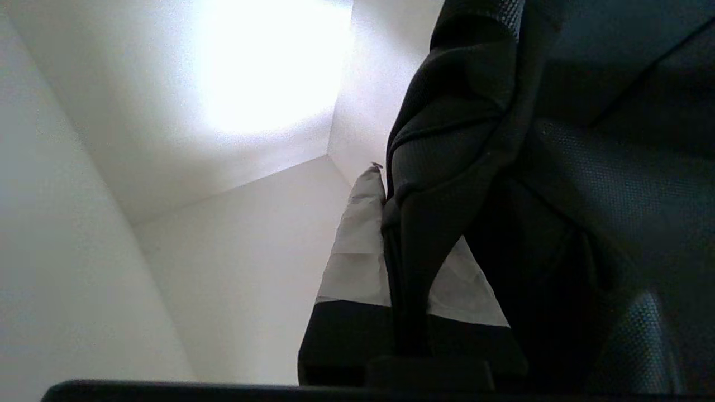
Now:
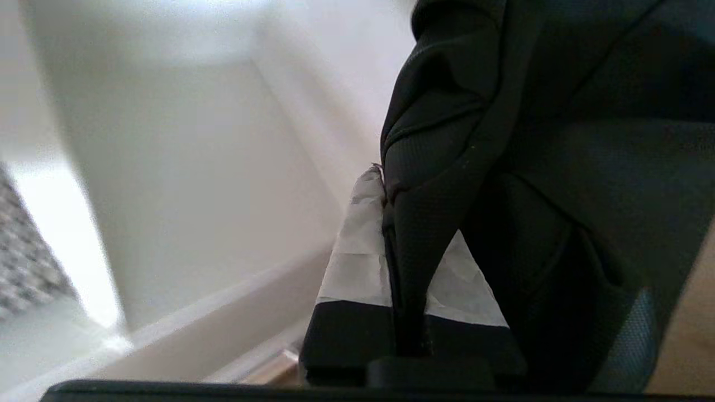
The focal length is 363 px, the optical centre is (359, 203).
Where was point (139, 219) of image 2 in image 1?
[233, 343]
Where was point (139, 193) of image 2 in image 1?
[230, 315]
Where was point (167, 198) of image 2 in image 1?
[256, 315]
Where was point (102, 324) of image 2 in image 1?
out of view
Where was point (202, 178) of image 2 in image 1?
[286, 287]
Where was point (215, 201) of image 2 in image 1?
[301, 309]
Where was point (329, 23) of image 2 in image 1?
[389, 113]
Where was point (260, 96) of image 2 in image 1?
[331, 187]
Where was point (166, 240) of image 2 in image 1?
[259, 361]
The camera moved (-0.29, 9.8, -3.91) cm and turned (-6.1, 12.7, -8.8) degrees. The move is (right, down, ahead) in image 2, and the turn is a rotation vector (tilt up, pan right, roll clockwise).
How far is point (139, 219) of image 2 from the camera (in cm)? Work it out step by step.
In image 1: (233, 343)
Lens distortion: small
Corrected for the turn = (233, 343) rotated by (6.1, -12.7, 8.8) degrees = (120, 285)
Shift in y = 285 - 219 = 66 px
Pixels from centre = 285 - 203 = 82 px
Depth = (focal length · move down - pixels from centre · move ahead) / shift = (363 · 9.8 - 82 · (-3.91)) / 66 = (3557.4 - (-320.62)) / 66 = 3878.02 / 66 = 58.8 cm
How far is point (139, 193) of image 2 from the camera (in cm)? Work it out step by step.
In image 1: (230, 315)
Lens distortion: small
Corrected for the turn = (230, 315) rotated by (6.1, -12.7, 8.8) degrees = (120, 255)
Shift in y = 255 - 193 = 62 px
Pixels from centre = 255 - 203 = 52 px
Depth = (focal length · move down - pixels from centre · move ahead) / shift = (363 · 9.8 - 52 · (-3.91)) / 62 = (3557.4 - (-203.32)) / 62 = 3760.72 / 62 = 60.7 cm
